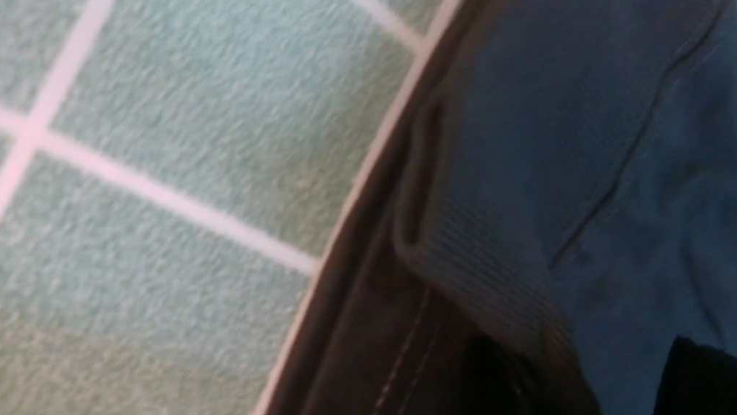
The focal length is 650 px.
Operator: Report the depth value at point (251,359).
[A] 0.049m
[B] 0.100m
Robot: [B]
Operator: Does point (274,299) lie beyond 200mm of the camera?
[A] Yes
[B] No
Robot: [B]
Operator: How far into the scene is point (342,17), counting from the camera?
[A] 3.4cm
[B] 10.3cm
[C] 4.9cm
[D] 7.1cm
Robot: [B]
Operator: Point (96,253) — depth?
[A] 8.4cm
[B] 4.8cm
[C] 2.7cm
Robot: [A]
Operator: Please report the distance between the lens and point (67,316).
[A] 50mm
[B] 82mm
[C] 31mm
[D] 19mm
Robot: [B]
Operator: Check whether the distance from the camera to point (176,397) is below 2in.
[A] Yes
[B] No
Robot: [B]
